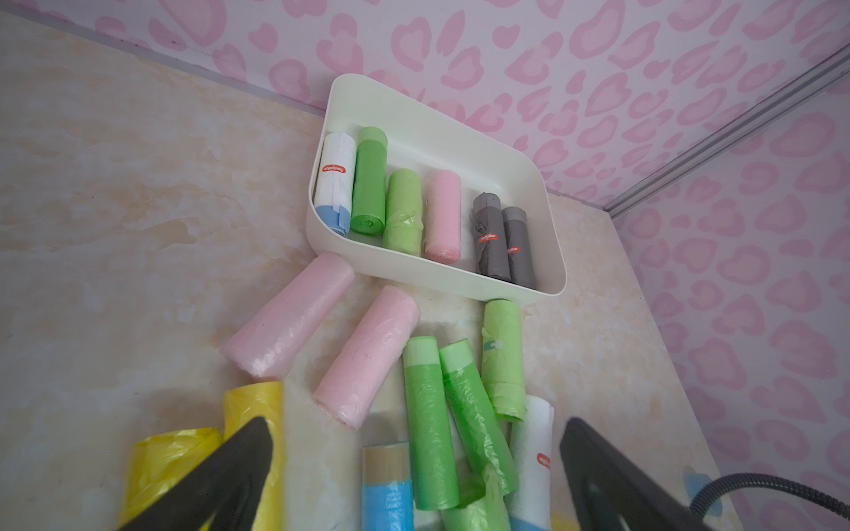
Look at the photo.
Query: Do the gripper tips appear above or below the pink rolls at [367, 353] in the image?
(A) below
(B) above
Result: A
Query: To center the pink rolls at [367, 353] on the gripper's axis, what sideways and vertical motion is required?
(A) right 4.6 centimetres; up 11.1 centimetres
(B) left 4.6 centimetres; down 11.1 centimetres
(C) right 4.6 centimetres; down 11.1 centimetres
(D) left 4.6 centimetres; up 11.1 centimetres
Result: B
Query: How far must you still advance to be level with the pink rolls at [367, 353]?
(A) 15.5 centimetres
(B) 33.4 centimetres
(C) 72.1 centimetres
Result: A
